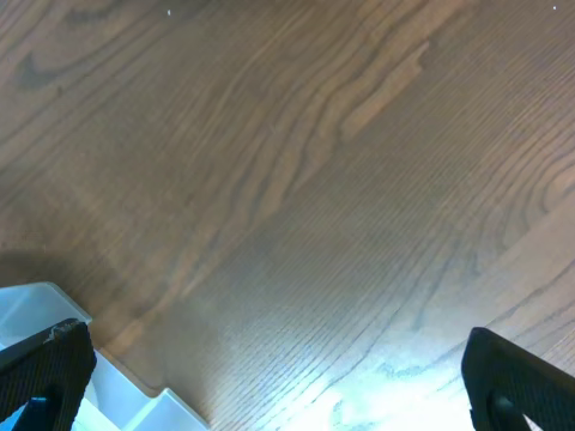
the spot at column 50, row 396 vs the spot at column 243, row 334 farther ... the spot at column 243, row 334
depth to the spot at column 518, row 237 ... 37.5 centimetres
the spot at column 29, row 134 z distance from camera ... 38.7 centimetres
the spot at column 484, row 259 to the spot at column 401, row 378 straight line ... 14.1 centimetres
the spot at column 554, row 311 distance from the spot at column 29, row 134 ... 54.8 centimetres
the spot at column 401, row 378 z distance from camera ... 38.3 centimetres
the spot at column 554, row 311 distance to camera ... 37.7 centimetres
